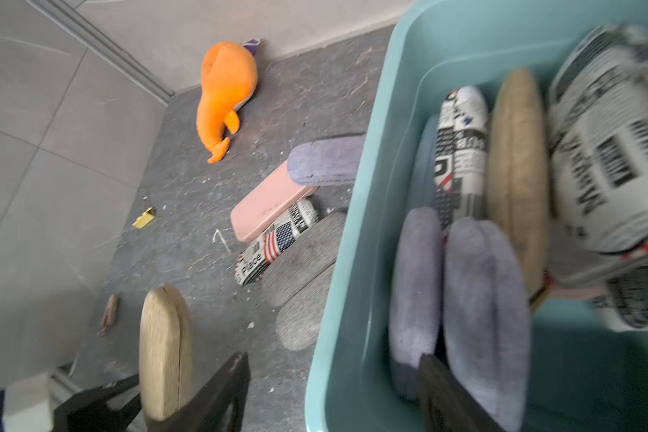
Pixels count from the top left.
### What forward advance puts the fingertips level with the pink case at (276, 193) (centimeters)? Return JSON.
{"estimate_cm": 31.8}

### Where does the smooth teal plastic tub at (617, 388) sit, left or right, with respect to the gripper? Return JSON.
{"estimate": "right"}

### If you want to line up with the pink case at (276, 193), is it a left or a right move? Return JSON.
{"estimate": "left"}

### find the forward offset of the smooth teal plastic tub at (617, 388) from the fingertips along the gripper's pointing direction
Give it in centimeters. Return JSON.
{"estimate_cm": 6.8}

